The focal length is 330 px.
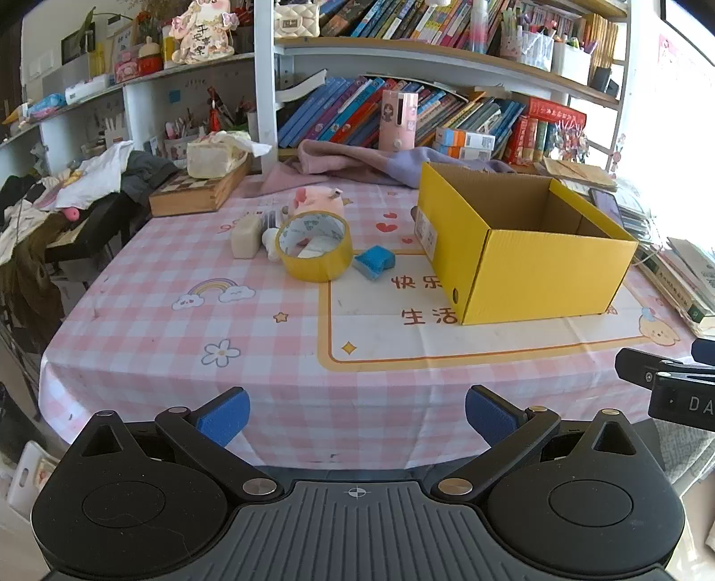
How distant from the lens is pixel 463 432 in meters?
0.34

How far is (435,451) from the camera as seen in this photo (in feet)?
1.24

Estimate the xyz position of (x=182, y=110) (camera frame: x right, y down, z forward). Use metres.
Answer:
(-0.569, -0.640, 0.825)

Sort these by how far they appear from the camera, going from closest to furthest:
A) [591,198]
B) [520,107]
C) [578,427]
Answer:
1. [578,427]
2. [591,198]
3. [520,107]

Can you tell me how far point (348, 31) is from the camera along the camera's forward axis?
1.951 feet

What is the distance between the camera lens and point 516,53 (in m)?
0.55

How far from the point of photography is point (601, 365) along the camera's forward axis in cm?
31.3

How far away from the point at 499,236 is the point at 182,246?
451 millimetres

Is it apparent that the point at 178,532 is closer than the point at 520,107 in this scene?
Yes

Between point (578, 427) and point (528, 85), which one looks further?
point (528, 85)

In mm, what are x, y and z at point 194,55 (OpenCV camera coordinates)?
(-368, -564, 513)

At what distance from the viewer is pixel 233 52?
1.955 feet

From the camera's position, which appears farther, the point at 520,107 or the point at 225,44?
the point at 520,107

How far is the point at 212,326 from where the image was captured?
0.34 metres

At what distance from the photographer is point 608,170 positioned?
711 millimetres

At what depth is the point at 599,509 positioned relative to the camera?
43mm

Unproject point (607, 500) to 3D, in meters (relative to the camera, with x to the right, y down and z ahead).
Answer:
(0.049, 0.038, 0.045)

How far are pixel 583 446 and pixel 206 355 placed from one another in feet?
1.06

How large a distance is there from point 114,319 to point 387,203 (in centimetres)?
49.3

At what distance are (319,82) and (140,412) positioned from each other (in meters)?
0.74

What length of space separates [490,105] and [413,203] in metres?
0.42

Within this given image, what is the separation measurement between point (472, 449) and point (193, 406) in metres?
0.33

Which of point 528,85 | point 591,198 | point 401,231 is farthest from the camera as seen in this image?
point 528,85
